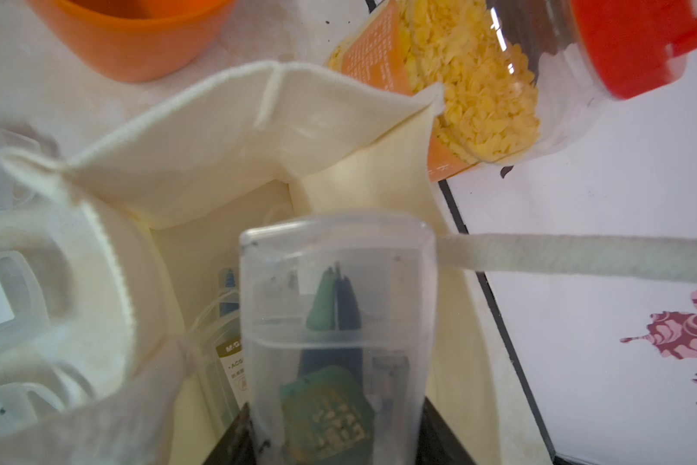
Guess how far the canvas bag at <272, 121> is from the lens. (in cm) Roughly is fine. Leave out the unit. 10
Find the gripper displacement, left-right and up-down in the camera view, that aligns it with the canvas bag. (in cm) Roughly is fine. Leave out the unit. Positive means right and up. -2, +8
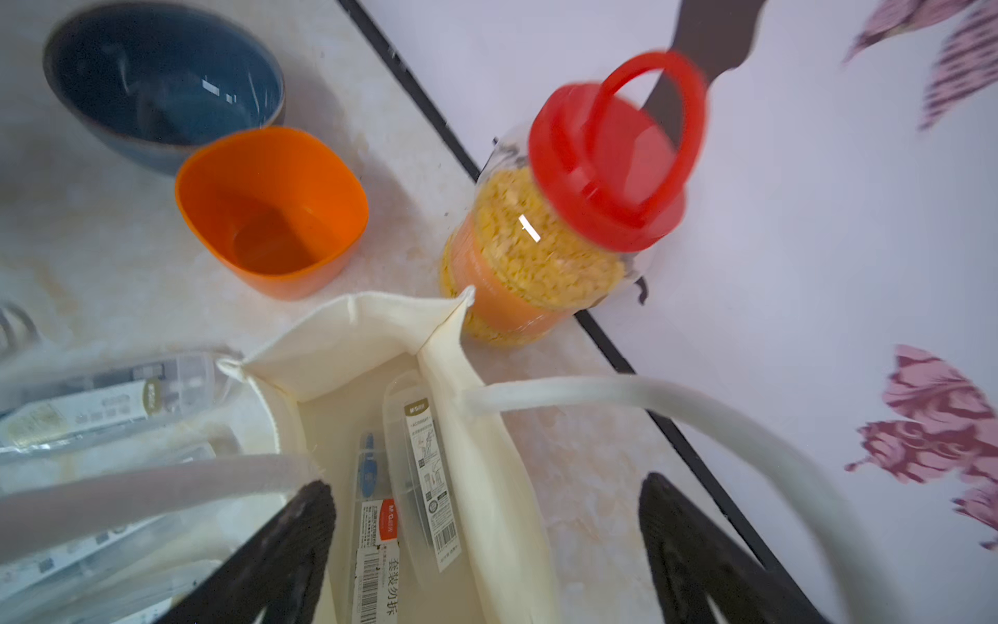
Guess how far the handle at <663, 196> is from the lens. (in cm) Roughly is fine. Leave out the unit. 19
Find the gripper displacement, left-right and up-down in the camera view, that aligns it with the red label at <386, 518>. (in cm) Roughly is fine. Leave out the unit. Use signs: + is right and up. -7, -15
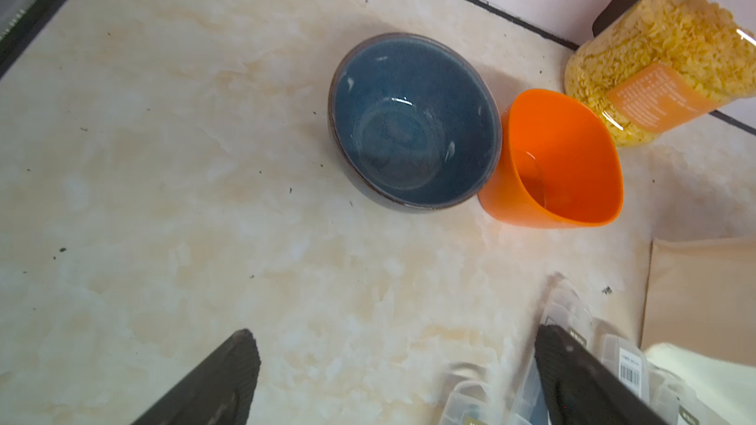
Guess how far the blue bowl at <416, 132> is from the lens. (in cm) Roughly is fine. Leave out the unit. 30
